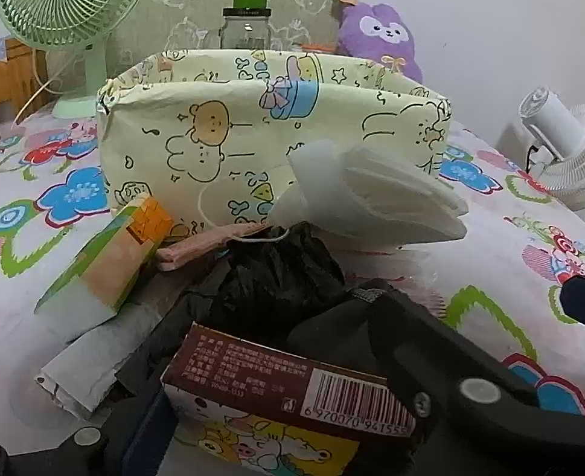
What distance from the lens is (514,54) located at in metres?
0.676

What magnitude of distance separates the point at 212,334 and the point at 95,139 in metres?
0.374

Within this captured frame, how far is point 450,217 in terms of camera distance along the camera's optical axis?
0.146 meters

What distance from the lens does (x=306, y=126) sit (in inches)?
7.31

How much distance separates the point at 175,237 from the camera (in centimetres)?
21.4

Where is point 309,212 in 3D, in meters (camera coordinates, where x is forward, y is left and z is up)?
(0.152, -0.007, 0.010)

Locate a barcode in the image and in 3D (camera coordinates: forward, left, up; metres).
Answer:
(356, 401), at (0.087, -0.016, -0.041)

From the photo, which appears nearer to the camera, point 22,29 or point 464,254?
point 464,254

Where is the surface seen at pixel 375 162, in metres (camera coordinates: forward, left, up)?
(0.134, -0.030, 0.028)

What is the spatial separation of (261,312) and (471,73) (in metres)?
0.801

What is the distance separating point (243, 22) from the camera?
1.535 feet

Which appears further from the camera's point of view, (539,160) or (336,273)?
(539,160)

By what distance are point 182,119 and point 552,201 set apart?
0.380 meters

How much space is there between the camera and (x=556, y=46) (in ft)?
2.187

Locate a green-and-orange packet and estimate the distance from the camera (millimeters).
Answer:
(122, 254), 150 millimeters

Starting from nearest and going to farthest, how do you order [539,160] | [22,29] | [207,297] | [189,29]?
[207,297], [22,29], [189,29], [539,160]

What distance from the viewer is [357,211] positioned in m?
0.137

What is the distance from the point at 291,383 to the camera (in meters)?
0.091

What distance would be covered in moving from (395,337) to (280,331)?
62 mm

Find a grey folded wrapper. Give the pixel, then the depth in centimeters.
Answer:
[92, 369], 12.5 centimeters
